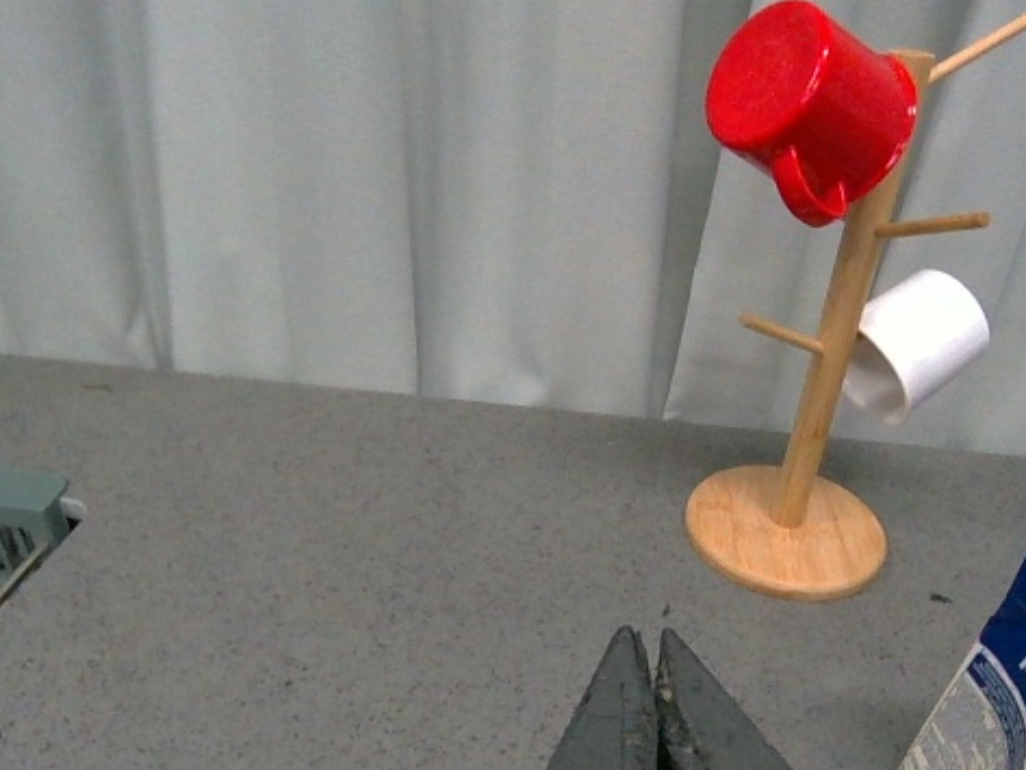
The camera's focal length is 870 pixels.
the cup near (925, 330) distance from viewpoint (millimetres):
482
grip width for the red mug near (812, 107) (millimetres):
91
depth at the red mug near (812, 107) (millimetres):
359
